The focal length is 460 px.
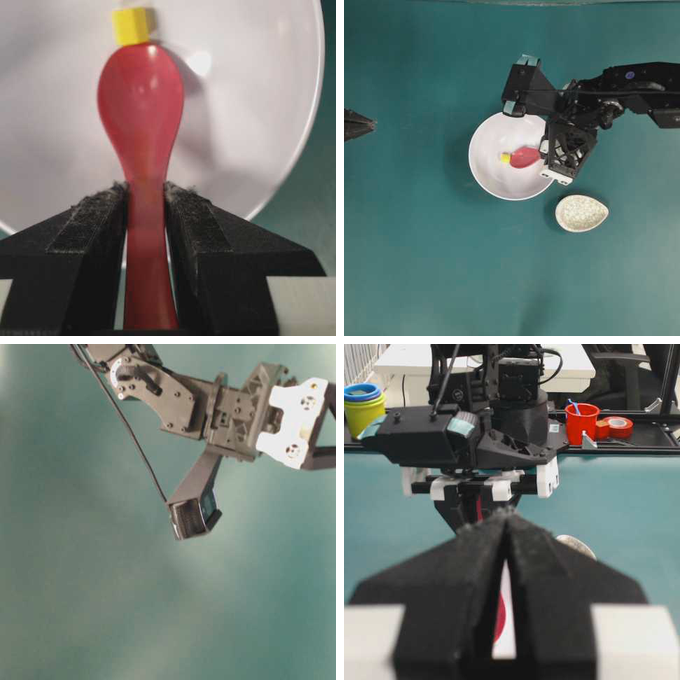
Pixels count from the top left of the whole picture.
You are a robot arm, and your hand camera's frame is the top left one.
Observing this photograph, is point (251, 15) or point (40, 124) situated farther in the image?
point (40, 124)

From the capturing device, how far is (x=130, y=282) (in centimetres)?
14.6

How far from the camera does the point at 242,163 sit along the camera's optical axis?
17.6 centimetres

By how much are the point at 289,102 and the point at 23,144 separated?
118 mm

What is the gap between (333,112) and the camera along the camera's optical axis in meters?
0.22

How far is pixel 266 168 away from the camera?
163mm

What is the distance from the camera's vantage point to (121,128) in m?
0.18

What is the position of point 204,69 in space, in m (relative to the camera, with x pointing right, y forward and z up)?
(0.016, 0.201, 0.043)

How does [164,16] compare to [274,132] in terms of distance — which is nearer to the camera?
[274,132]

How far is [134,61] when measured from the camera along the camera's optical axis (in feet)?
0.63

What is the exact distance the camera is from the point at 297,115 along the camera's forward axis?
156 millimetres

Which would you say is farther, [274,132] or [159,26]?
[159,26]

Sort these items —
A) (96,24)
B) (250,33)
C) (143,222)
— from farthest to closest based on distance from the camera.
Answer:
(96,24) > (250,33) > (143,222)

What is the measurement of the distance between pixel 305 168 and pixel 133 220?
10.5 centimetres

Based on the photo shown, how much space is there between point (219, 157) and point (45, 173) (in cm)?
7.8

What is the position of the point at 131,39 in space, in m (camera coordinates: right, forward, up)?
(-0.016, 0.196, 0.055)

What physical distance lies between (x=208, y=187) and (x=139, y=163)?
3.3 centimetres

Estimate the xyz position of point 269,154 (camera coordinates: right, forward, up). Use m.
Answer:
(0.036, 0.164, 0.005)

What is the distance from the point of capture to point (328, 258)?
0.23 metres

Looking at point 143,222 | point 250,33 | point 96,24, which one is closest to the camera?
point 143,222

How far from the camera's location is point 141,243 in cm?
15.3

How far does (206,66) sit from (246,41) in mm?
23

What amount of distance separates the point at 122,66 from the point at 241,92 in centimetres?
5.1
